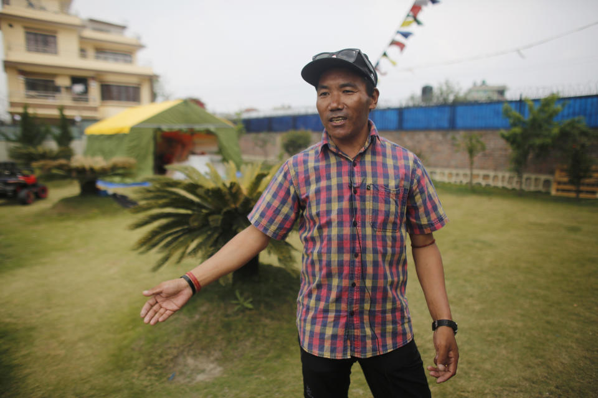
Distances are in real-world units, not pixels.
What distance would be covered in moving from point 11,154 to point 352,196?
15738 millimetres

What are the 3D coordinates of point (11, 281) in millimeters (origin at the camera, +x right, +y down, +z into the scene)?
(-3775, 1084, 4434)

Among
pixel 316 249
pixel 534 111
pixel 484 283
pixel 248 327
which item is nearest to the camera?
pixel 316 249

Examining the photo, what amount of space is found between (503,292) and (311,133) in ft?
55.8

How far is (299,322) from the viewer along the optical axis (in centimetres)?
158

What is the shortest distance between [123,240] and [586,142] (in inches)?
516

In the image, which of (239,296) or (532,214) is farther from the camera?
(532,214)

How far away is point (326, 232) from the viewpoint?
149cm

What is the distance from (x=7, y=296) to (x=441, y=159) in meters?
15.0

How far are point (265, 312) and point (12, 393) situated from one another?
198cm

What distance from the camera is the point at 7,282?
14.5 ft

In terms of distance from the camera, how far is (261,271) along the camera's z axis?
3930mm

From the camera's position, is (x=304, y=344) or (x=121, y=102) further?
(x=121, y=102)

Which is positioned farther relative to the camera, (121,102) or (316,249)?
(121,102)

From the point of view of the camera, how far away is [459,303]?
3828mm

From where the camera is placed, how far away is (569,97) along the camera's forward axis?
1185 centimetres

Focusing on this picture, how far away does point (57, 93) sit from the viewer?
893 inches

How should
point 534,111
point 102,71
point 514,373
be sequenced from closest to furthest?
point 514,373 → point 534,111 → point 102,71

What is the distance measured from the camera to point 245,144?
26.6 m

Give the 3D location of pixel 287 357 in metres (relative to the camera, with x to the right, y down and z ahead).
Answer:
(-0.10, 1.34, 2.85)

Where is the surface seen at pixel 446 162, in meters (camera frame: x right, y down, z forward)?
(6.48, -1.60, 14.86)

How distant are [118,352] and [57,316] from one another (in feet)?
3.77

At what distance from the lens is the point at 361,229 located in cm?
147
